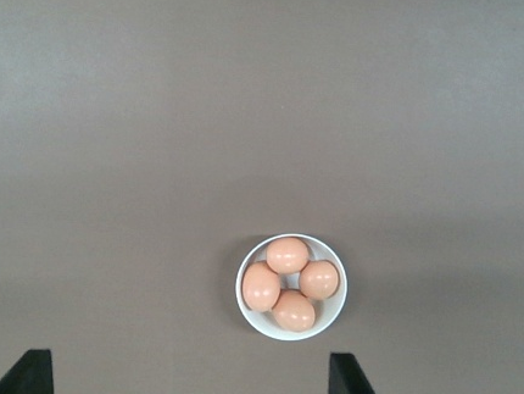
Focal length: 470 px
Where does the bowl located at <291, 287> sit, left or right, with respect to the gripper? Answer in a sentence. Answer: That's right.
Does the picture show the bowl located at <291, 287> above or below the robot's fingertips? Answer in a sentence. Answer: The bowl located at <291, 287> appears above the robot's fingertips in the picture.
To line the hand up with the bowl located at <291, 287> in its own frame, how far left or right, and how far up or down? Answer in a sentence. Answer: Move the gripper 3.5 inches right and 3.6 inches down.
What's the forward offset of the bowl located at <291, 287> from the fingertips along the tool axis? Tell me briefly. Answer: Roughly 14.2 inches.
